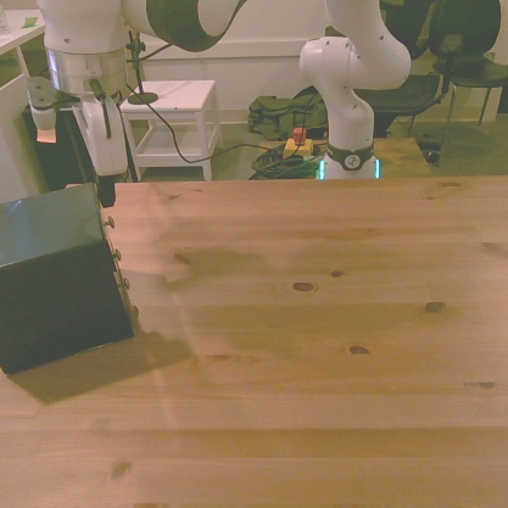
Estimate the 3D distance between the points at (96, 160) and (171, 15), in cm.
17.8
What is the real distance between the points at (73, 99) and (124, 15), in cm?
11.6
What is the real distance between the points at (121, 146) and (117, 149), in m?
0.005
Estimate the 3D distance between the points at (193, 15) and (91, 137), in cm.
17.2
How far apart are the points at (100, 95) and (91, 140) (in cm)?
5.0
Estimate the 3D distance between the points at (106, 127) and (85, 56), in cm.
8.4
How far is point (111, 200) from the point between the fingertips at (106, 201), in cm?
1.1
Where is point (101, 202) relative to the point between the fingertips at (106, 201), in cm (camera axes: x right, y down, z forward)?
-0.3, 0.2, -1.1
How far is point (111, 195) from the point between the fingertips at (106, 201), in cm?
1.8
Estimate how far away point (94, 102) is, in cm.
53.3
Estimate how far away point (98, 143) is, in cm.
52.2
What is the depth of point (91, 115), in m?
0.51
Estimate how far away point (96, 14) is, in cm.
50.5
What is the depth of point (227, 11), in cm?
53.9
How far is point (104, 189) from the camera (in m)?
0.65
